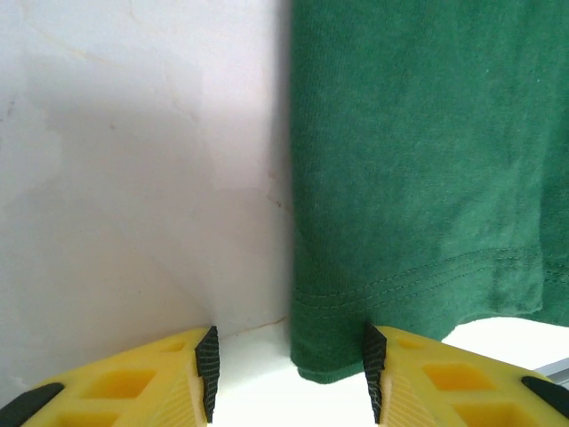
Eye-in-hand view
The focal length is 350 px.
How far apart are the surface at x=521, y=39 and the surface at x=90, y=229 in real space, point to point?
(A) 255 millimeters
(B) 125 millimeters
B
How far apart are the surface at x=303, y=244 and the surface at x=498, y=341 in real space, point to point?
(A) 180 millimeters
(B) 70 millimeters
(C) 112 millimeters
C
How far apart are the surface at x=412, y=293 and the surface at x=353, y=250 in real space, point to point?
(A) 14 millimeters
(B) 27 millimeters
(C) 99 millimeters
(D) 52 millimeters
B
How far away from the viewer does the surface at x=412, y=293 sit?
(A) 107 millimeters
(B) 31 millimeters
(C) 200 millimeters
(D) 57 millimeters
A
Next: the surface at x=498, y=341 or the surface at x=353, y=250, which is closer to the camera?
(A) the surface at x=353, y=250
(B) the surface at x=498, y=341
A
What is the depth value of the surface at x=303, y=244?
(A) 92 millimeters
(B) 53 millimeters
A
